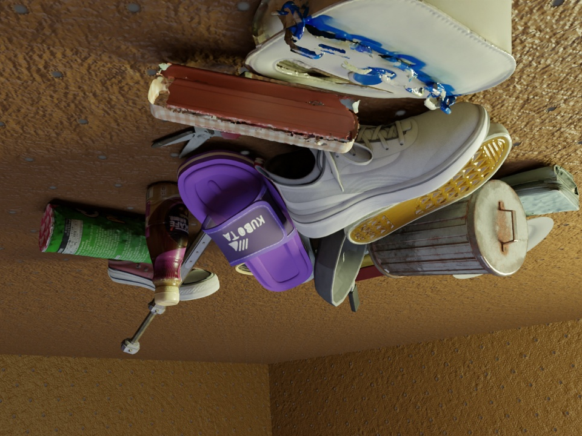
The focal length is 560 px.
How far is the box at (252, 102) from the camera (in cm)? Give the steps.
Edge pixels: (149, 89), (358, 128)
Physical size across the view ≈ 18.9 cm
Size in pixels = √((358 - 149)² + (128 - 89)²) = 213 px
Depth = focal length · physical size / size in pixels = 560 · 18.9 / 213 = 49.7 cm
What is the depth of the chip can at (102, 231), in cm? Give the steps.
Edge pixels: (40, 225), (146, 237)
Physical size across the view ≈ 16.6 cm
Size in pixels = √((146 - 40)² + (237 - 225)²) = 107 px
Depth = focal length · physical size / size in pixels = 560 · 16.6 / 107 = 86.9 cm
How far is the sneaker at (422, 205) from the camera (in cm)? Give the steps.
Edge pixels: (353, 243), (508, 131)
Physical size across the view ≈ 24.6 cm
Size in pixels = √((508 - 353)² + (243 - 131)²) = 191 px
Depth = focal length · physical size / size in pixels = 560 · 24.6 / 191 = 72.1 cm
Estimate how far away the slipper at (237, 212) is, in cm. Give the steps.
Edge pixels: (193, 155), (299, 285)
Physical size across the view ≈ 21.8 cm
Size in pixels = √((299 - 193)² + (285 - 155)²) = 168 px
Depth = focal length · physical size / size in pixels = 560 · 21.8 / 168 = 72.7 cm
